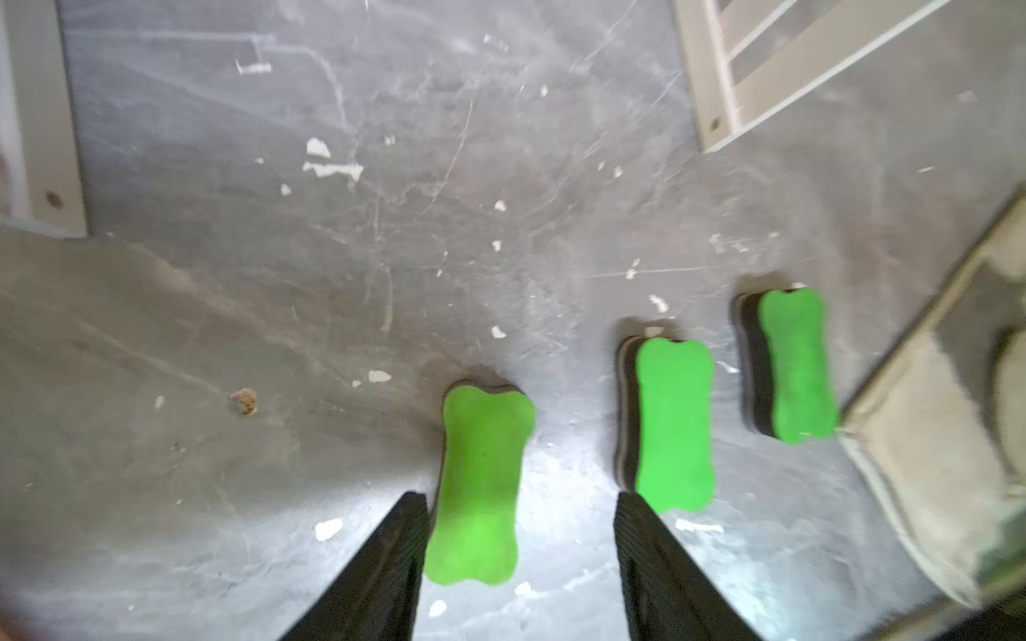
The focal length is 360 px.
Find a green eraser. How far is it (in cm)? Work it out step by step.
Pixel: (489, 417)
Edges: (440, 482), (517, 491)
Size in the image = √((517 - 440)² + (491 - 482)²) = 78 px
True size ≈ 3.1 cm
Depth = focal length · true size / size in the image = 360 · 3.1 / 78 = 14.3 cm
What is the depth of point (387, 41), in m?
0.164
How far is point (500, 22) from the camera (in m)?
0.177
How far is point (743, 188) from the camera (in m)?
0.202
